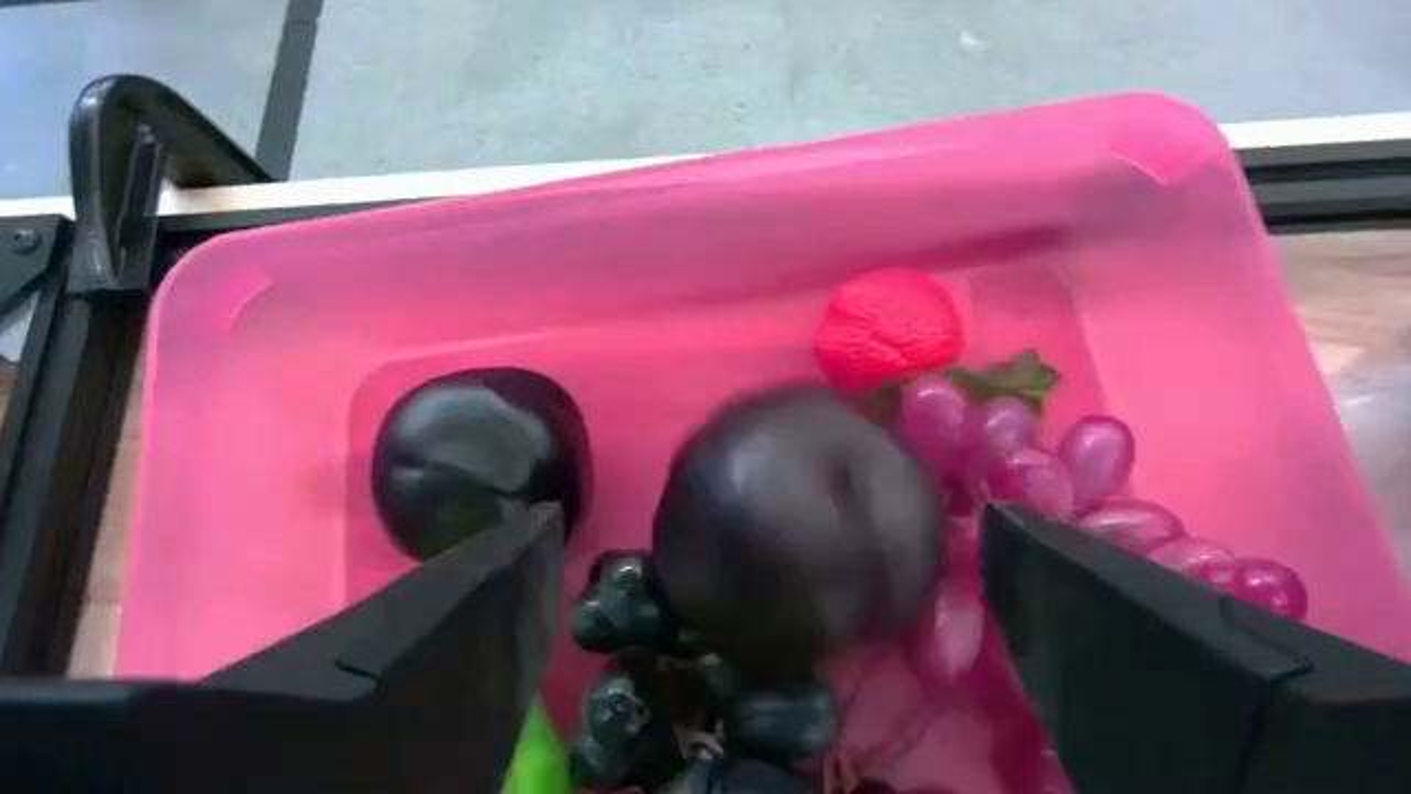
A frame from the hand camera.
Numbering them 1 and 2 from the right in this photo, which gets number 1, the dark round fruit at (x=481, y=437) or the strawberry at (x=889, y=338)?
The strawberry.
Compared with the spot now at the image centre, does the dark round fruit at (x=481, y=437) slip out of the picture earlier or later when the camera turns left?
Later.
